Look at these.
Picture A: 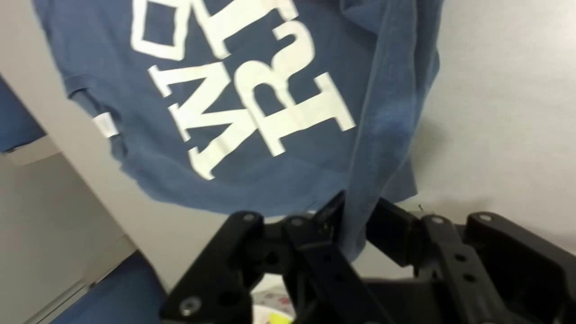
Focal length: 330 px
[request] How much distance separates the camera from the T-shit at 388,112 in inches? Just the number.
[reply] 5.6
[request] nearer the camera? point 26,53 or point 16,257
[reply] point 26,53
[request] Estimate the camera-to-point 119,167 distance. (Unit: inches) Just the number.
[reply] 19.2
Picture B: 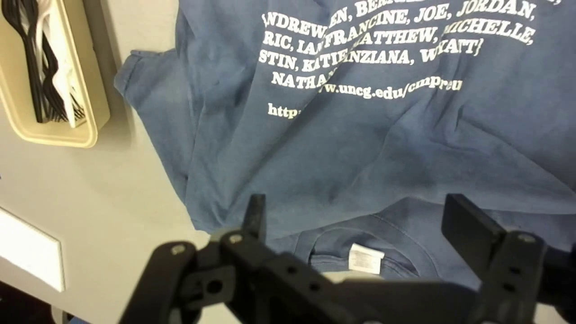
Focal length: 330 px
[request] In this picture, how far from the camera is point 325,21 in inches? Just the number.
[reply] 11.0
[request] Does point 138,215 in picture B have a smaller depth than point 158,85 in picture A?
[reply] nope
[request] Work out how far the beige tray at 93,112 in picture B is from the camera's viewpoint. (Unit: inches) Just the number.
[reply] 15.7
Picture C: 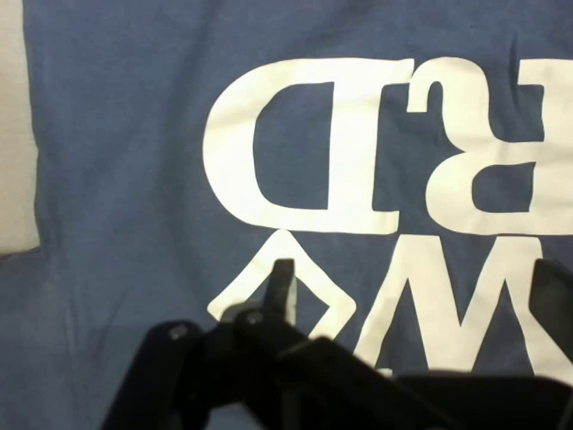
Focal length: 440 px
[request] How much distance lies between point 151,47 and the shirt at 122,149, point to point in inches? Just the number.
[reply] 2.6
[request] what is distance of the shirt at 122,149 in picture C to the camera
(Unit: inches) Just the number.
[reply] 11.3
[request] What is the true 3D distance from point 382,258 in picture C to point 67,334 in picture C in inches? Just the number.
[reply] 8.6
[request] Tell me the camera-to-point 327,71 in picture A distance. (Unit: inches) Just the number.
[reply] 13.2
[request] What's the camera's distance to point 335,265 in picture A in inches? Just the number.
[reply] 3.7
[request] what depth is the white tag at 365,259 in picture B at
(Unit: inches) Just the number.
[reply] 14.5
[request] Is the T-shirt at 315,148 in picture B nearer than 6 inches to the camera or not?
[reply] nope
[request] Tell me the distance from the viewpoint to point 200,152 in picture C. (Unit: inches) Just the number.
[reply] 11.1
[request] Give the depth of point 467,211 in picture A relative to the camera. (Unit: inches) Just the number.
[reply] 13.6
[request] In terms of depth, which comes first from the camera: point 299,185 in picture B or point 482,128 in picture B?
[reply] point 482,128 in picture B
